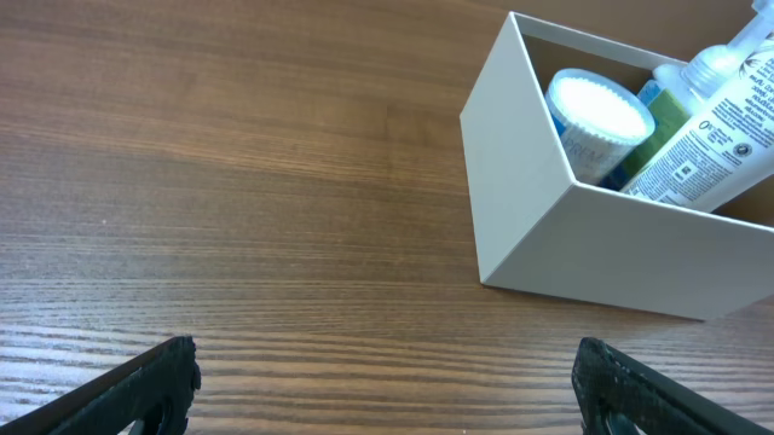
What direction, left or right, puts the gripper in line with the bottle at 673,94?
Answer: From what I can see, right.
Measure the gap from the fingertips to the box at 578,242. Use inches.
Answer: It's 6.4 inches.
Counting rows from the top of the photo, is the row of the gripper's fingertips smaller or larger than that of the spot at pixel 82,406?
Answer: The row number is smaller for the gripper's fingertips.
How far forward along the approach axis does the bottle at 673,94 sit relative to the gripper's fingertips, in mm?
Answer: The bottle at 673,94: 234 millimetres.
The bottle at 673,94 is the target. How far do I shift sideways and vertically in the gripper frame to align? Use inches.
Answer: The gripper should go 8.4 inches to the right and 1.1 inches up.
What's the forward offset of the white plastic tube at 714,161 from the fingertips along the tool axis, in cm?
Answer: Around 15.8 centimetres to go.
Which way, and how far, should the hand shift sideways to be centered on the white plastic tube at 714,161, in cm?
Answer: From here, 19.9 centimetres to the right.
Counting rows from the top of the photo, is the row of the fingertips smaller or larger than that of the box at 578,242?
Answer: The row number is larger for the fingertips.
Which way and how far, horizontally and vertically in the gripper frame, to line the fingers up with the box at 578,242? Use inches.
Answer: To line the gripper up with the box at 578,242 in its own frame, it should move 4.2 inches to the right and 1.4 inches down.
